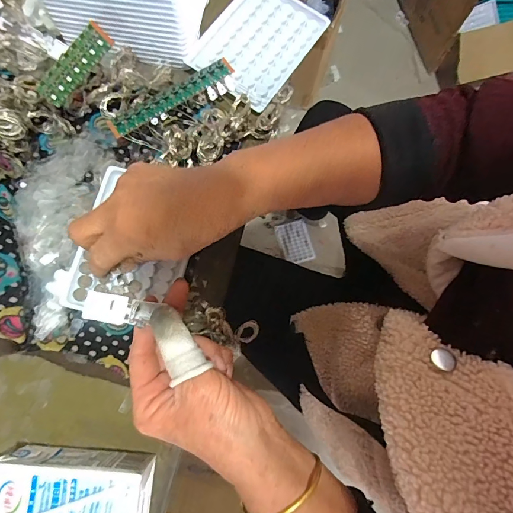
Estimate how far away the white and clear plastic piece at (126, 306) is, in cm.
24.9
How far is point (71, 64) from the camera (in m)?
0.29
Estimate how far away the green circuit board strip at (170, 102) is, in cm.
32.7
